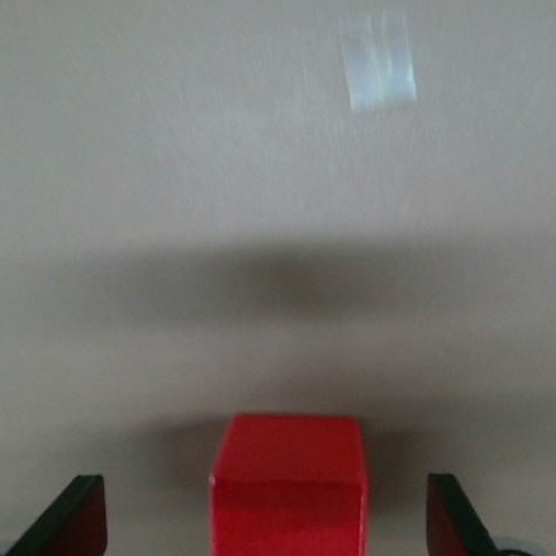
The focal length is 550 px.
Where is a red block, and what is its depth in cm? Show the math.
Pixel: (289, 486)
Endpoints: (210, 513), (365, 513)
Apparent span = 365 - 210 = 155 px
Actual span ≈ 4.6 cm
Distance from the camera = focal length * actual span / apparent span = 550 * 4.6 / 155 = 16.3 cm
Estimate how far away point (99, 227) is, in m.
0.199
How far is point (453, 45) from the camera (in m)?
0.189
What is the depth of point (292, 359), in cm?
20.6
